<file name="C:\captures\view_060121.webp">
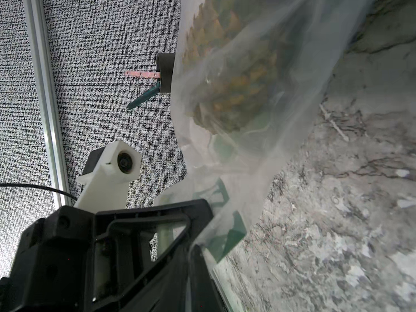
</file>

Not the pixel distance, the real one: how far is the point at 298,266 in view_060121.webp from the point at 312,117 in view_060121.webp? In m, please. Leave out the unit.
0.14
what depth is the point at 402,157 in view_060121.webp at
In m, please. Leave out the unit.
0.12
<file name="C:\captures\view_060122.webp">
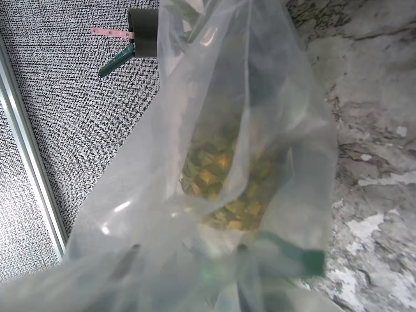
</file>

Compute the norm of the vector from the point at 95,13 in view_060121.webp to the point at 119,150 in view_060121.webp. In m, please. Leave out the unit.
0.53
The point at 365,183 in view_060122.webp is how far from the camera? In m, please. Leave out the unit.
0.14
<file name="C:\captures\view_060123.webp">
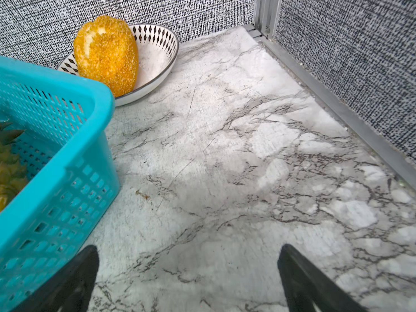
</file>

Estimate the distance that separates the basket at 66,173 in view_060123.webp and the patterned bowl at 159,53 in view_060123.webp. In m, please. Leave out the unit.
0.28
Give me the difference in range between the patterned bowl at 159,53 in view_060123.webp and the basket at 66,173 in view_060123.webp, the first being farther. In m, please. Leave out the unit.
0.22
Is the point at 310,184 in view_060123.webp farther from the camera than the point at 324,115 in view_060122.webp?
Yes
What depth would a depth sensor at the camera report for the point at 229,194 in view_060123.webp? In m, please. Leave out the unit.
0.19
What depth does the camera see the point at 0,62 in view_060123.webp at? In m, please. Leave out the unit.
0.16
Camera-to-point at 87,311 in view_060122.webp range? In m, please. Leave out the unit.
0.08
